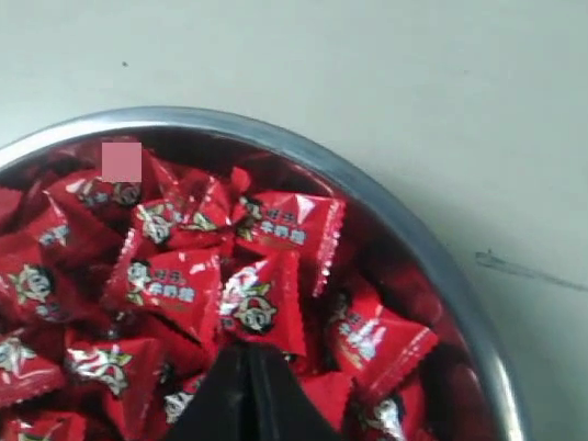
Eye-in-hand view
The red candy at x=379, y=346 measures 29 mm across.
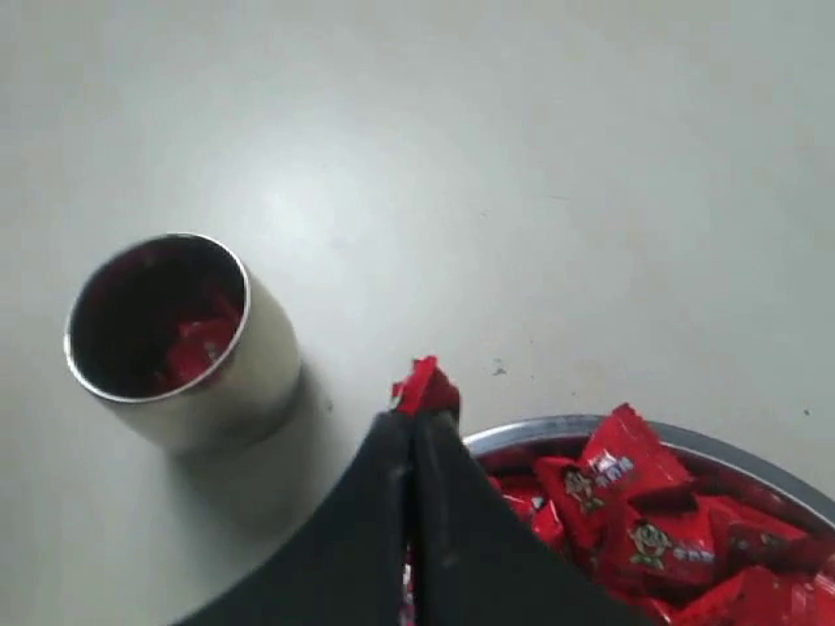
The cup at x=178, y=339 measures 65 mm across.
